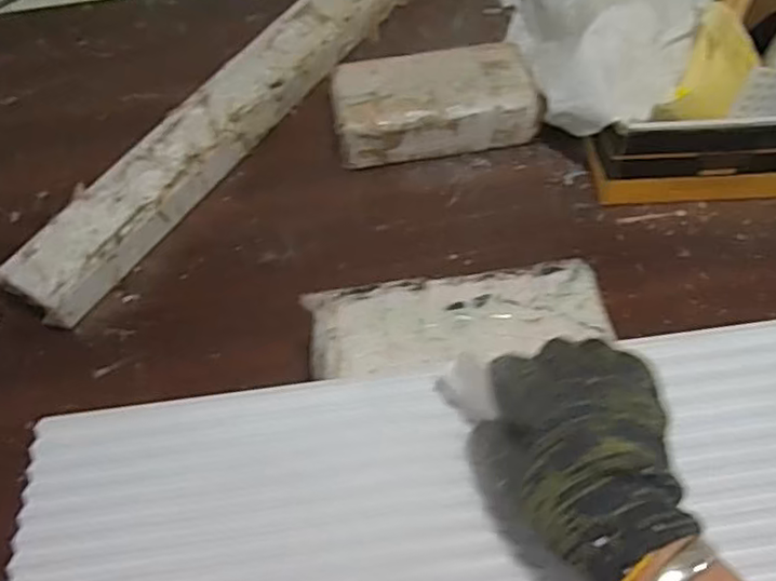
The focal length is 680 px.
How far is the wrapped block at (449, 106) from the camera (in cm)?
72.5
